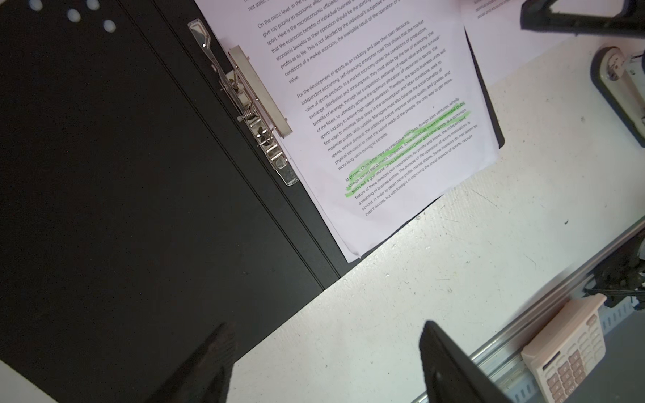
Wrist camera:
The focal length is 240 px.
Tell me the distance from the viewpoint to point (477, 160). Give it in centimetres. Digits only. 27.0
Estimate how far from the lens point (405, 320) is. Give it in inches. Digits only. 11.2
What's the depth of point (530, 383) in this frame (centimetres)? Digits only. 35.1
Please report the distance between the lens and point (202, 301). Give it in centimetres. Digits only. 22.3
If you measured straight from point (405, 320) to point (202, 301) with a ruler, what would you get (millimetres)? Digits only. 221
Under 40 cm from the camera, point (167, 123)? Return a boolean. true
